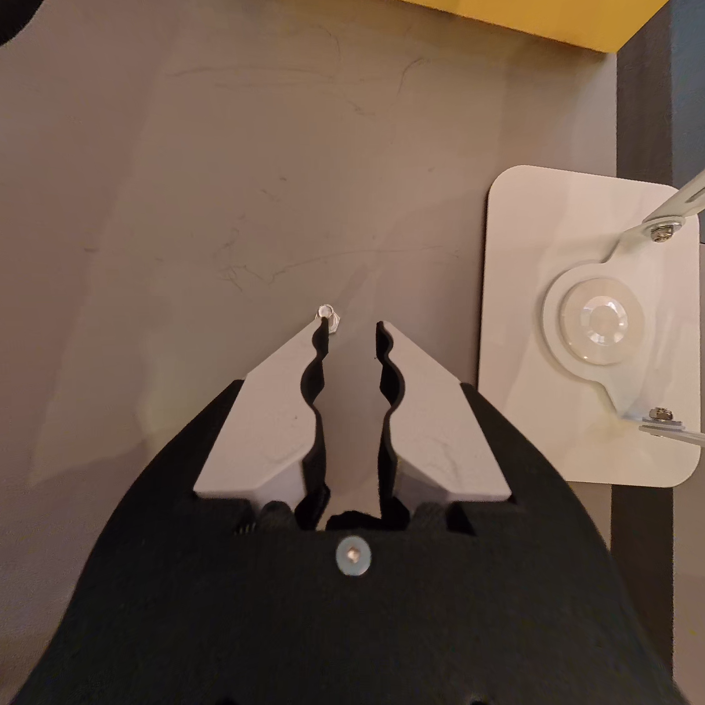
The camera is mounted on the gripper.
Prompt: Not the pixel distance, the real one: how far is the surface at (409, 255) from the surface at (180, 114)? Give it in centimetres. Leave out the unit.
Response: 18.9

Prompt: Can you tell me whether the surface at (180, 114) or the surface at (473, 405) is closer to the camera?
Response: surface at (473, 405)

Prompt: depth of the surface at (24, 550)
Give it in centimetres. Leave out the unit.
Response: 18.0

Prompt: How much more depth does the surface at (314, 84) have than the surface at (201, 486)? Give it in centimetres. Leave out the unit.
Response: 15.3

Prompt: Tell me the distance from the camera to the surface at (409, 255). Give it in centimetres. Leave out the unit.
Response: 21.4

Prompt: Determine the distance from the surface at (423, 479) to the surface at (314, 84). Give it in centimetres. Leave out the unit.
Response: 27.5

Prompt: Roughly how far is the surface at (24, 550) from the surface at (201, 486) in the actual scene? Give it in centimetres. Leave out the unit.
Response: 22.2

Prompt: What's the distance to the surface at (423, 479) from the camera position? Give it in centimetres. Leave out the unit.
Response: 6.6

